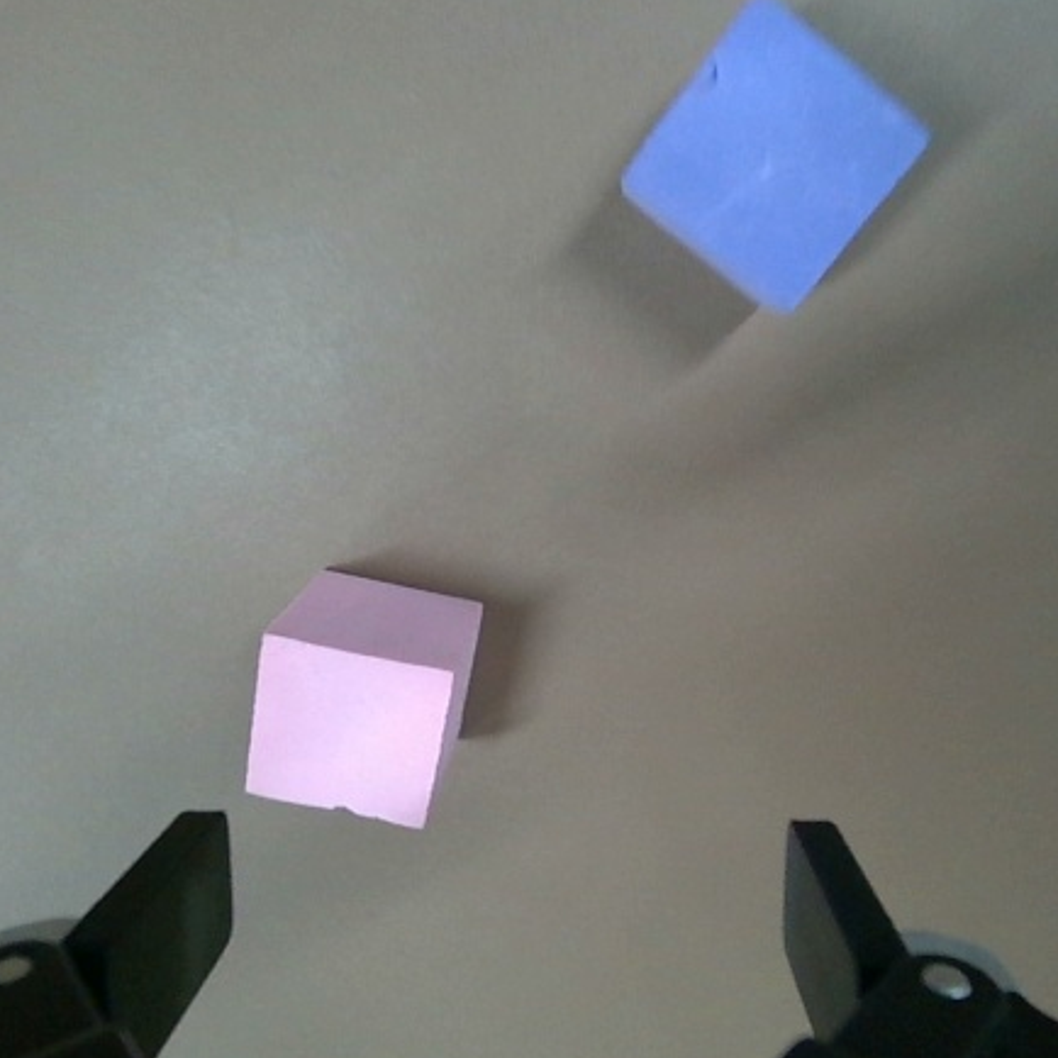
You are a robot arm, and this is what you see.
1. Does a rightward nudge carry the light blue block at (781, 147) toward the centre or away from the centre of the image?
away from the centre
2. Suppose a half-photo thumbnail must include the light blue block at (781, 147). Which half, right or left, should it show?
right
